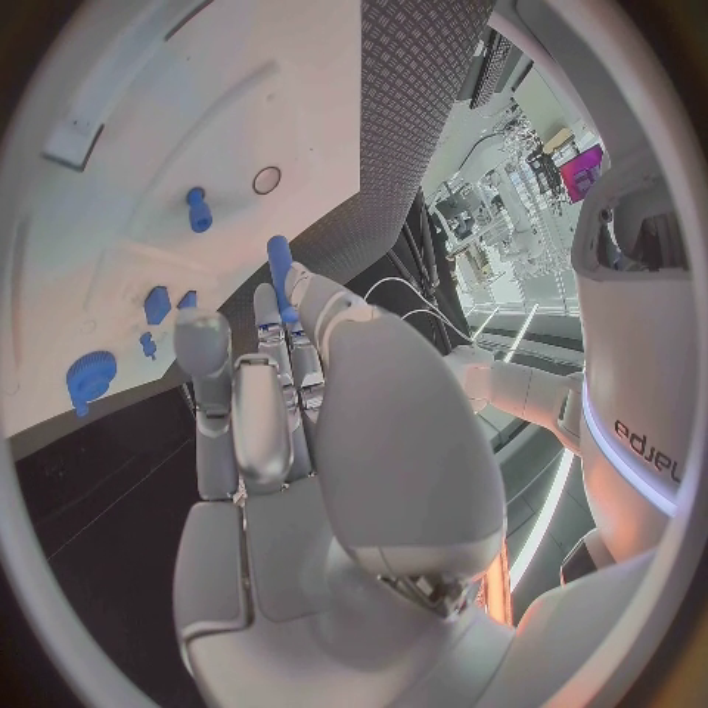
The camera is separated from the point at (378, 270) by 0.654 metres.
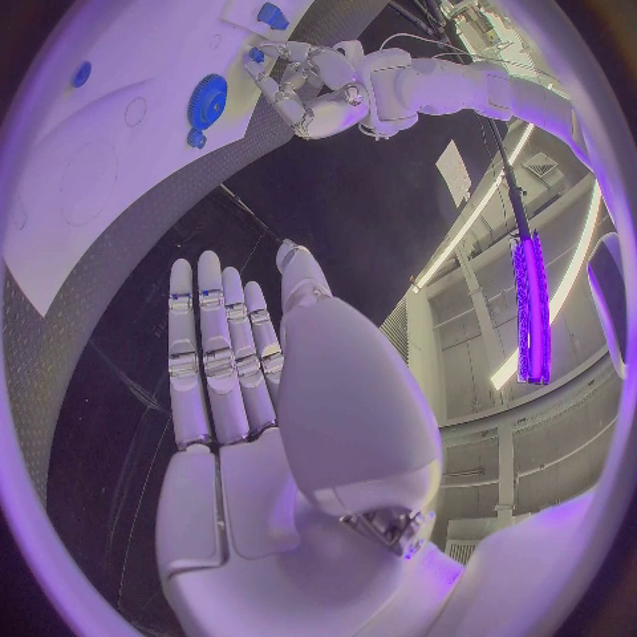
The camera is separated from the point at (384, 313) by 1.215 metres.
